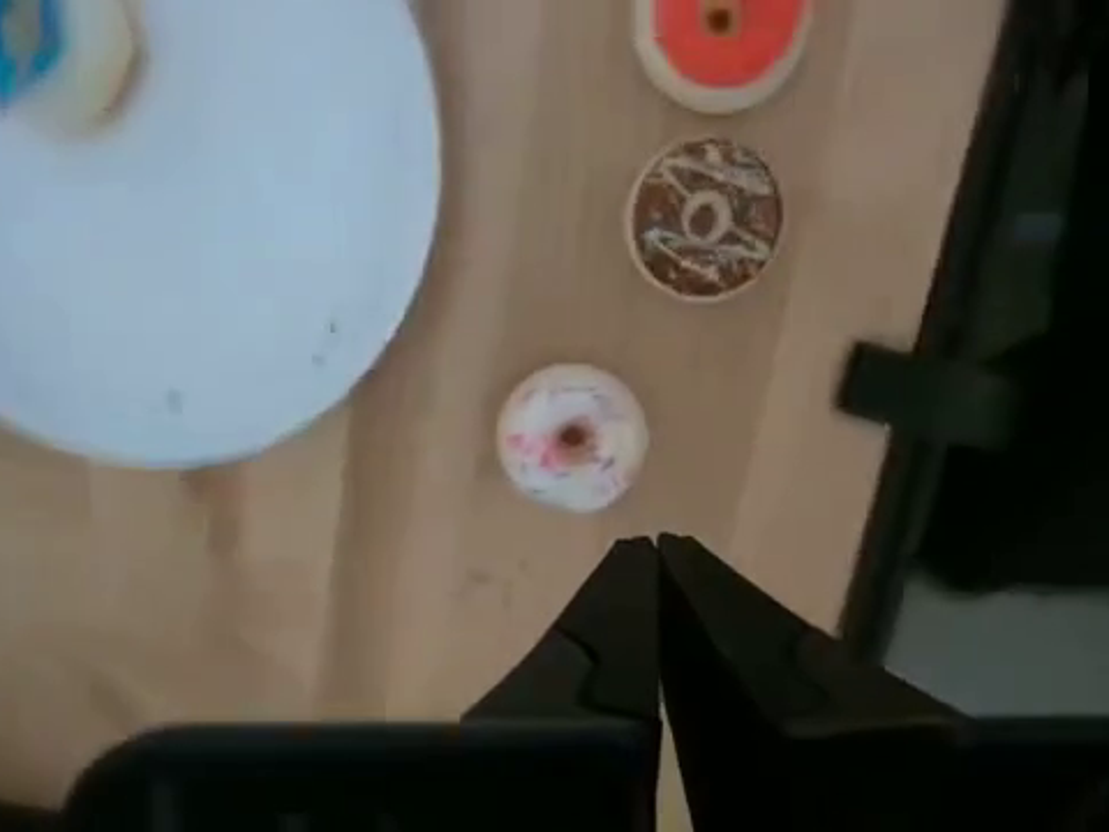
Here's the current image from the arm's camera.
The width of the tiny brown donut at (705, 220) is 0.047 meters.
Weighing the tiny red donut at (724, 38) against the dark rail for camera distance, the nearer is the tiny red donut.
The camera is separated from the tiny brown donut at (705, 220) by 0.232 meters.
